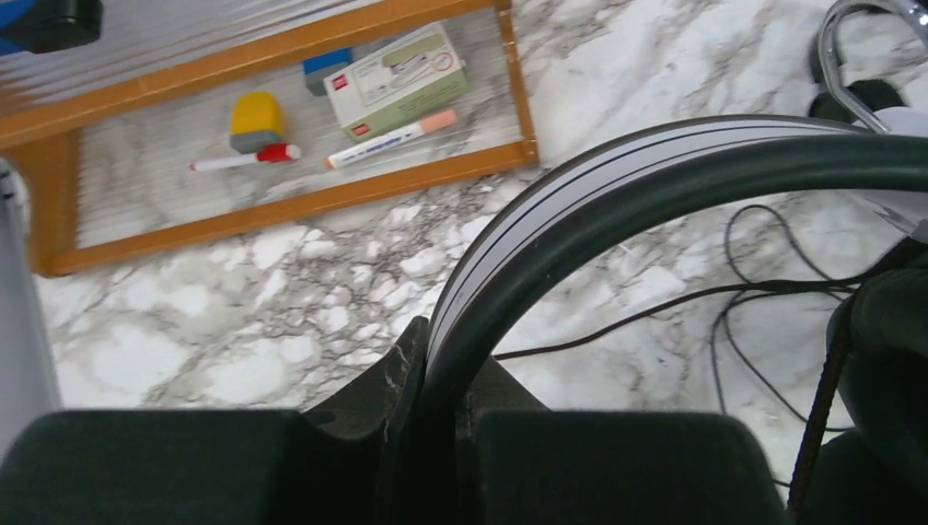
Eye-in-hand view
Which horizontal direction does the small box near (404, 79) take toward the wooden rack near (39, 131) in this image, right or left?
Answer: Left.
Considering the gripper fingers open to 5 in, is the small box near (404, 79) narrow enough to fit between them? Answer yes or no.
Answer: Yes.
